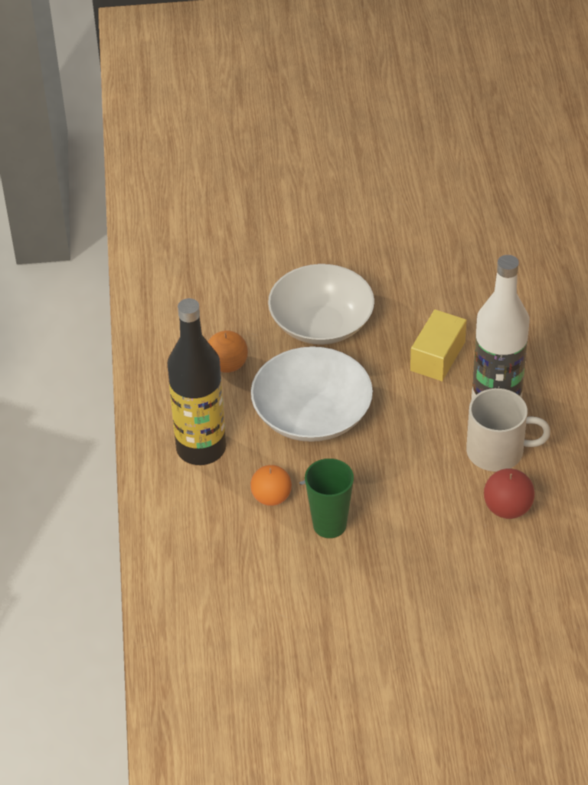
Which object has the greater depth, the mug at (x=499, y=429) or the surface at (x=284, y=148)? surface at (x=284, y=148)
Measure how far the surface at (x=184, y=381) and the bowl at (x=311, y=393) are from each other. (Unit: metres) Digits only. 0.29
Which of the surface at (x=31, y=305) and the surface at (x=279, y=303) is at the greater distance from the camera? surface at (x=31, y=305)
